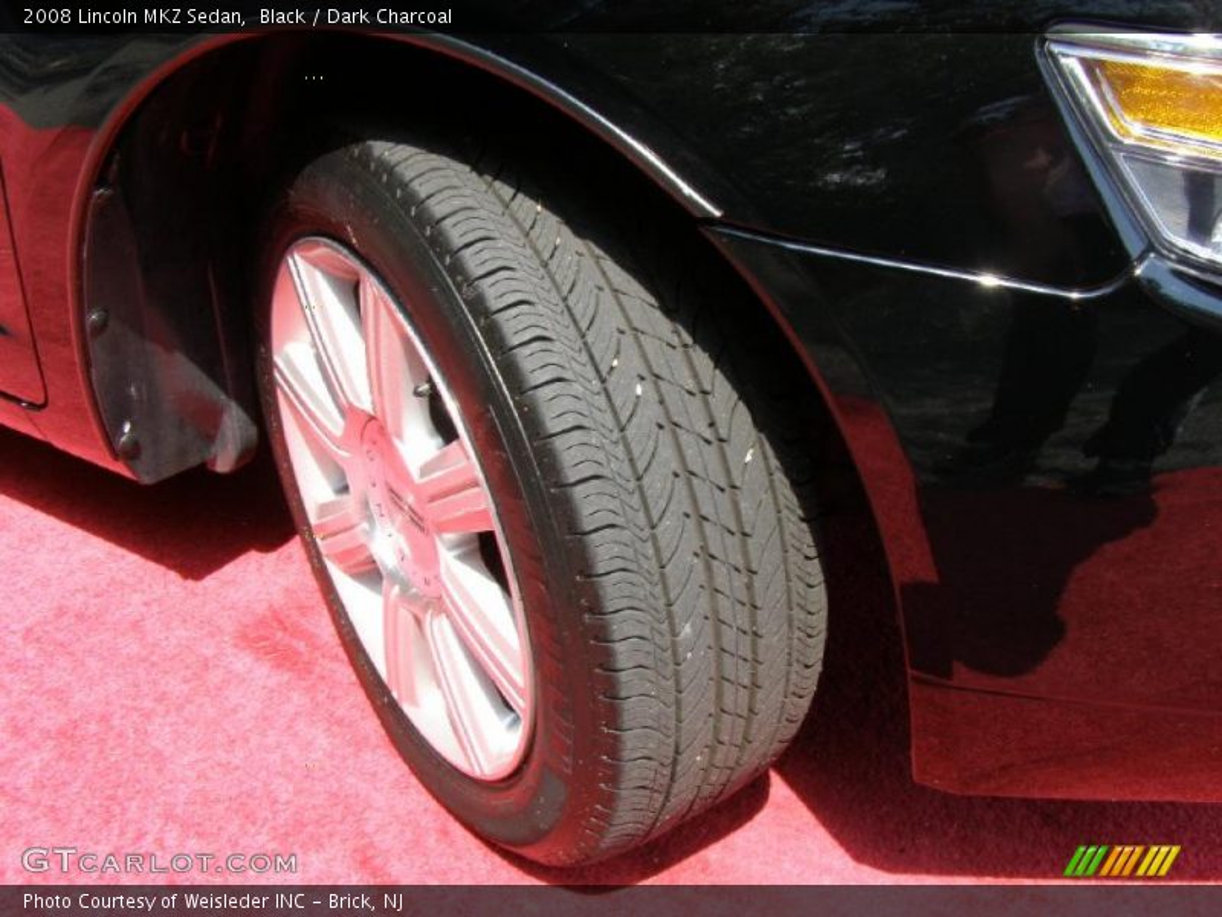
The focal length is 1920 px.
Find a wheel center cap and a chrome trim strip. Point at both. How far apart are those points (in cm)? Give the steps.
Wheel center cap: pixel (397, 514), depth ≈ 164.1 cm
Chrome trim strip: pixel (943, 272), depth ≈ 125.7 cm
Difference across the image ≈ 43.4 cm
Depth difference = 164.1 - 125.7 = 38.4 cm
Distance = √(difference across the image² + depth difference²) = √(43.4² + 38.4²) = 57.9 cm
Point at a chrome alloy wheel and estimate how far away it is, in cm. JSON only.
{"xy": [400, 509], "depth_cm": 162.8}
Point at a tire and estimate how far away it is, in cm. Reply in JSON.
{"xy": [587, 482], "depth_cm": 136.8}
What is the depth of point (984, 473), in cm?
128.9
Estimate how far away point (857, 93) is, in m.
1.25
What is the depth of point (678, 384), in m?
1.39
